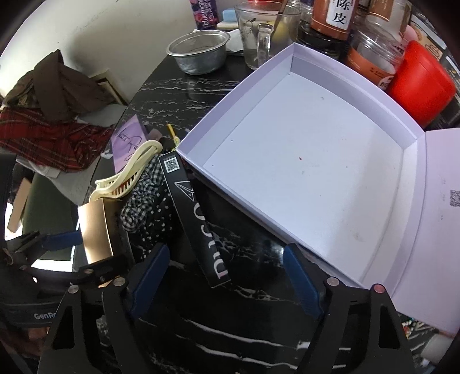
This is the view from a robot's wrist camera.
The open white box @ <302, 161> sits 17.3 centimetres from the camera.
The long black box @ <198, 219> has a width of 1.9 centimetres.
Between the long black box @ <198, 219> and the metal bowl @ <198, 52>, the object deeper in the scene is the metal bowl.
